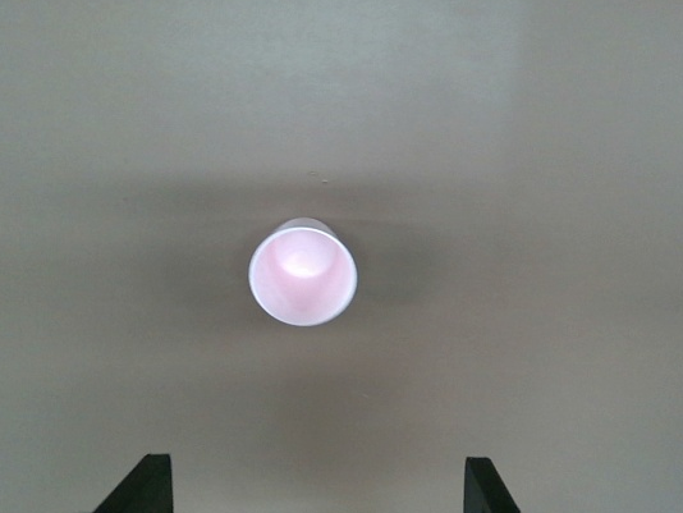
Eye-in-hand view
Q: Along the viewing direction, how far away is point x=559, y=264? A rough figure will do. Spell it out.
A: forty-six centimetres
Q: How much further from the camera does point x=90, y=497 appear to be than point x=489, y=0? A rough figure will do. Spell it out.
A: ten centimetres
Q: which one closer to camera, point x=545, y=324 or point x=629, y=55?
A: point x=629, y=55
Q: Judge whether point x=266, y=411 lies more than 36 centimetres away from the camera. (yes/no)
A: yes
Q: Where along the depth axis is point x=145, y=330, counting from the camera? A rough figure will do. Spell it out.
A: forty-five centimetres
Q: what's the real distance point x=266, y=411 to point x=545, y=324
A rough figure will do. Spell it out.
A: twenty-nine centimetres
Q: How distant is point x=489, y=0 from point x=90, y=497? A rough figure will do. Spell it out.
A: fifty-nine centimetres
